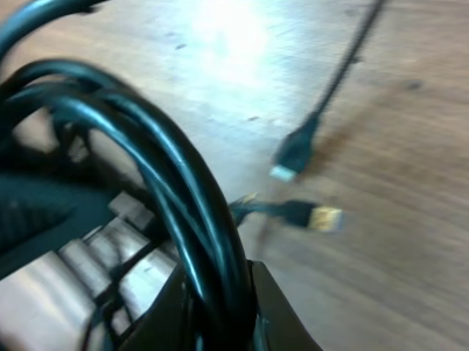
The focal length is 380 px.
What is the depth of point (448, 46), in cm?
22.2
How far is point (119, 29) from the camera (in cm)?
36.7
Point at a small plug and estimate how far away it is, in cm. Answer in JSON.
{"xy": [293, 154], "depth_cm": 26.7}
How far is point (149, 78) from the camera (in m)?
0.345
